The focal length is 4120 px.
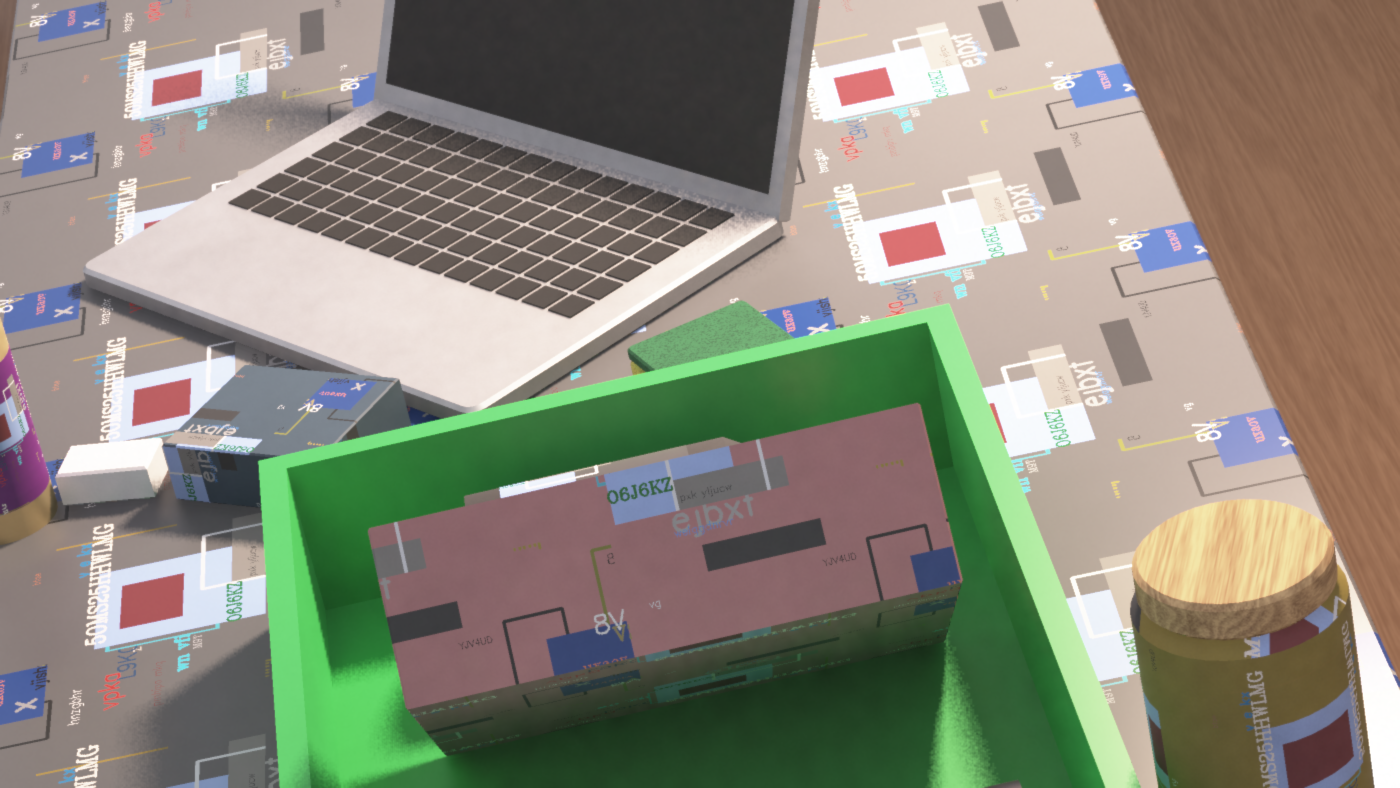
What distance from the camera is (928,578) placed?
1.491 meters

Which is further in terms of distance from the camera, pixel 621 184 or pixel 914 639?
pixel 621 184

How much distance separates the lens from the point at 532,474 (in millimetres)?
1750

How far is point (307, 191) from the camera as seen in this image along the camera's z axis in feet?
6.927

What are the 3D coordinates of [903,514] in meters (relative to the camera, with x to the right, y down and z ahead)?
(0.074, 0.044, 1.496)

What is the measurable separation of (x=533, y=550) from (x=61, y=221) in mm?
739

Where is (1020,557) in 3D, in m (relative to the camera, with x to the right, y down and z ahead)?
(0.122, 0.062, 1.566)

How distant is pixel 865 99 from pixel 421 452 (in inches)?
18.10

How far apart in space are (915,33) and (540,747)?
645mm

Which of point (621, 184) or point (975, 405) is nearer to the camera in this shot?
point (975, 405)

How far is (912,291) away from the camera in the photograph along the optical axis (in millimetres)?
1925

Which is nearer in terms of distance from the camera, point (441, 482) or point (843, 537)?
point (843, 537)

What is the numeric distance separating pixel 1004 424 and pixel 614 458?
178mm

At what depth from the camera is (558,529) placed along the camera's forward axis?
4.913ft

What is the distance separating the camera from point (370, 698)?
1701 mm

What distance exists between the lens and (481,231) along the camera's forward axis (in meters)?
2.034

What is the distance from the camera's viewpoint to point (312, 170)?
2.132 m
